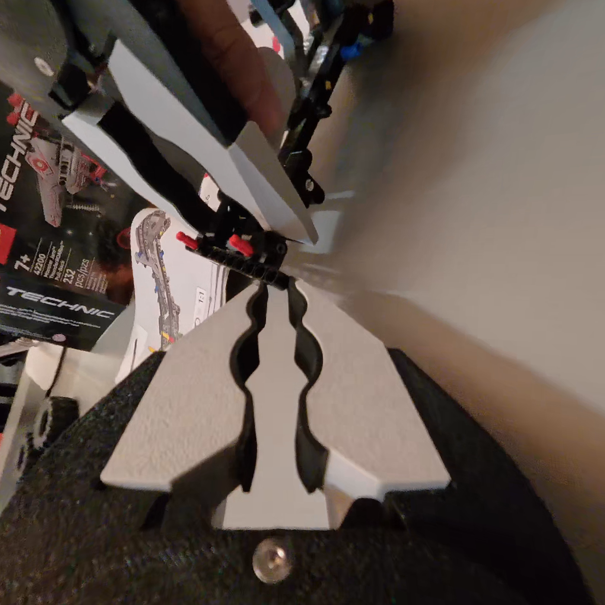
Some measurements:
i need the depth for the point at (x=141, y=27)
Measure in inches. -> about 3.6in
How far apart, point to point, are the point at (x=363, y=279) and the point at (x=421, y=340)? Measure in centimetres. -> about 4.2cm
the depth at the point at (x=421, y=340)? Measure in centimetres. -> about 14.5cm
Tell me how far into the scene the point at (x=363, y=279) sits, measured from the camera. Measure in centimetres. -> about 17.1cm
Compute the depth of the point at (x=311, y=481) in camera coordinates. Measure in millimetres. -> about 75mm
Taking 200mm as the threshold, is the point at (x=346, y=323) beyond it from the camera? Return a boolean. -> false
